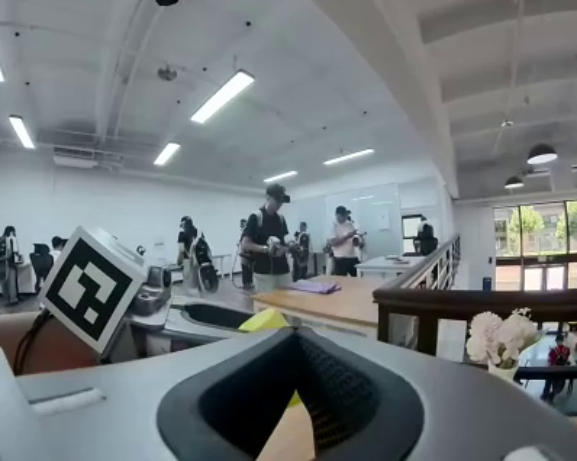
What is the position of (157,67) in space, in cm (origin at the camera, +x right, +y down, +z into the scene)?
(-192.1, -232.0, 244.5)

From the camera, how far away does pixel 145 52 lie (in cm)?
212.6

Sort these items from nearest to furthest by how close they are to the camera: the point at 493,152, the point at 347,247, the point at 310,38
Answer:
the point at 310,38 < the point at 347,247 < the point at 493,152

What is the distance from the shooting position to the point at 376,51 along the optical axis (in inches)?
35.78

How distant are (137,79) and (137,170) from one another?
8.397 feet

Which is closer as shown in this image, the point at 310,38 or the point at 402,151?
the point at 310,38

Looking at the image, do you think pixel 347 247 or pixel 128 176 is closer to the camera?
pixel 347 247

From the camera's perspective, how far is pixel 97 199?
4.131 m

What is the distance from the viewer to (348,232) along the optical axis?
3305 millimetres

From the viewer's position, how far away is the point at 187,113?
12.448ft

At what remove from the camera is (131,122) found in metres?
3.736

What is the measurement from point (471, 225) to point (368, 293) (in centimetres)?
615.3

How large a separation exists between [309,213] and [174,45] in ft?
15.763

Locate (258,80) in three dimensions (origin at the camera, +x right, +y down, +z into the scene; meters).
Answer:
(-0.490, -2.370, 3.039)

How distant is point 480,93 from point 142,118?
6.277 metres

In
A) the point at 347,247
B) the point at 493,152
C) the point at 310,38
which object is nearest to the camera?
the point at 310,38

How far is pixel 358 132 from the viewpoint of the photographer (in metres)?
4.930

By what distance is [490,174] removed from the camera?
15.134ft

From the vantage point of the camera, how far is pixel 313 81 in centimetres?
311.3

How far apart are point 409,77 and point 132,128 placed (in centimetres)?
522.3

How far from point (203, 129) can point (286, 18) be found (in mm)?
3207

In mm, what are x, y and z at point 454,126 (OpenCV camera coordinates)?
(3701, -2290, 3870)

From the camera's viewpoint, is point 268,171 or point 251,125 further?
point 268,171
